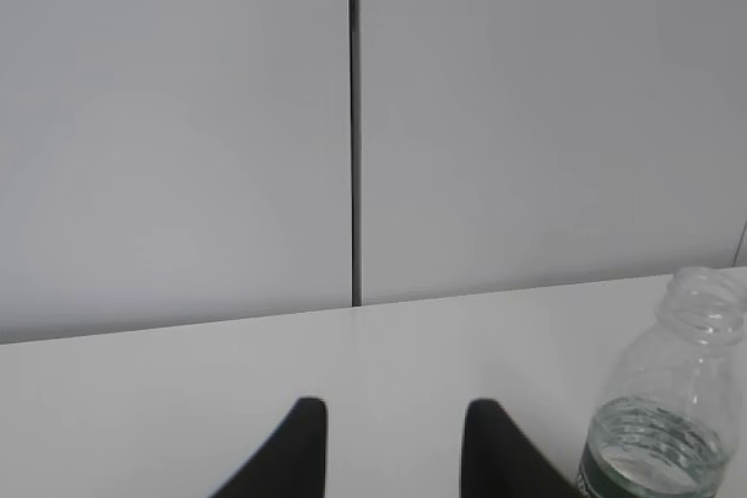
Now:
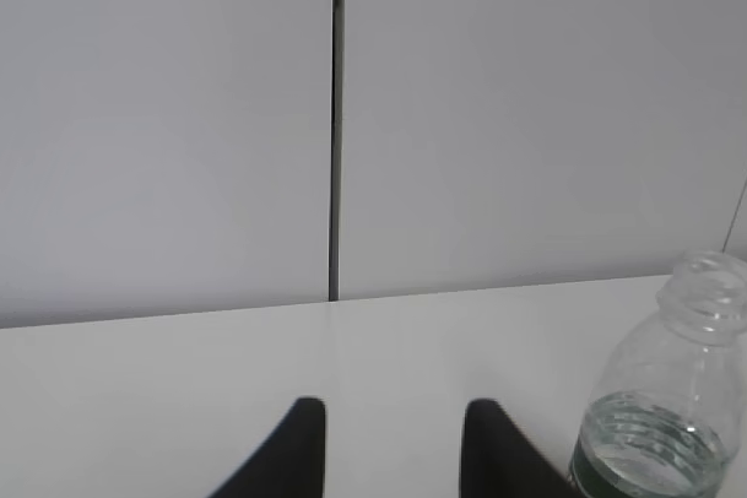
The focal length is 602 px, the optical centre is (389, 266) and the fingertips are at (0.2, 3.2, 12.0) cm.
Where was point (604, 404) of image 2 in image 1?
[610, 408]
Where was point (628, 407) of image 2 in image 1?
[635, 410]
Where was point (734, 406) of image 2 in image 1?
[729, 409]
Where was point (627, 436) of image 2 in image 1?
[635, 436]
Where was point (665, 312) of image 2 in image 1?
[663, 325]
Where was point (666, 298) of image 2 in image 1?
[664, 314]
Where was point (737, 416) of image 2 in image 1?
[733, 418]
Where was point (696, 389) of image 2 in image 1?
[694, 393]
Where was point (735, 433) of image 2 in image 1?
[732, 434]
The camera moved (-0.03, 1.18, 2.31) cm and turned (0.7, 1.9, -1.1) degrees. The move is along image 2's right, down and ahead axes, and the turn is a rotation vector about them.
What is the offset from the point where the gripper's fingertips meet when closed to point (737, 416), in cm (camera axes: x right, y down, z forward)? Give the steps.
Match in image 1: (733, 418)
Lens distortion: small
Without the rotation = (733, 418) rotated by (-0.7, -1.9, 1.1) degrees = (705, 429)
Parallax in x = 705 - 737 = -32 px
Pixels from centre = 705 - 389 = 316 px
Depth = (focal length * move right - pixels from centre * move ahead) / parallax = (602 * (-0.03) - 316 * 2.31) / (-32) = (-18.06 - 729.96) / (-32) = -748.02 / (-32) = 23.4 cm
Right of the camera = (x - centre x) * depth / focal length = (737 - 389) * 23.4 / 602 = 13.5 cm
Down from the camera = (y - centre y) * depth / focal length = (416 - 266) * 23.4 / 602 = 5.8 cm
Offset = (right, down, depth) - fingertips = (13.5, 5.8, 23.4) - (0.2, 3.2, 12.0) = (13.3, 2.6, 11.4) cm
Between the fingers? no
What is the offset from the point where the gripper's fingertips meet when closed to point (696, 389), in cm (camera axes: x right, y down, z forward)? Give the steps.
Match in image 1: (694, 393)
Lens distortion: small
Without the rotation = (694, 393) rotated by (-0.7, -1.9, 1.1) degrees = (668, 404)
Parallax in x = 668 - 696 = -28 px
Pixels from centre = 668 - 389 = 279 px
Depth = (focal length * move right - pixels from centre * move ahead) / parallax = (602 * (-0.03) - 279 * 2.31) / (-28) = (-18.06 - 644.49) / (-28) = -662.55 / (-28) = 23.7 cm
Right of the camera = (x - centre x) * depth / focal length = (696 - 389) * 23.7 / 602 = 12.1 cm
Down from the camera = (y - centre y) * depth / focal length = (389 - 266) * 23.7 / 602 = 4.8 cm
Offset = (right, down, depth) - fingertips = (12.1, 4.8, 23.7) - (0.2, 3.2, 12.0) = (11.9, 1.6, 11.7) cm
Between the fingers? no
